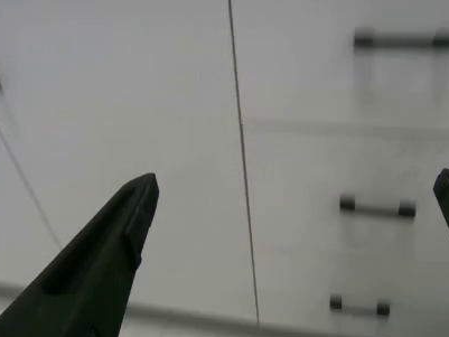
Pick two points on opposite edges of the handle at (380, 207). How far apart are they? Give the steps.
Real size ≈ 9.9 cm
Opposite edges: (340, 203), (416, 211)
Apparent size = √((416 − 340)² + (211 − 203)²) = 76 px
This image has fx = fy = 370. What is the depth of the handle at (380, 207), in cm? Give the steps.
Distance from the camera = focal length × real size / apparent size = 370 × 9.9 / 76 = 48.2 cm
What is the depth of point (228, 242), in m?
0.59
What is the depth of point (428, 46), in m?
0.37
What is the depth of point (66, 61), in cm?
46.6
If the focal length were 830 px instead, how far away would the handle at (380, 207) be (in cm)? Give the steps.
Distance from the camera = focal length × real size / apparent size = 830 × 9.9 / 76 = 108.1 cm
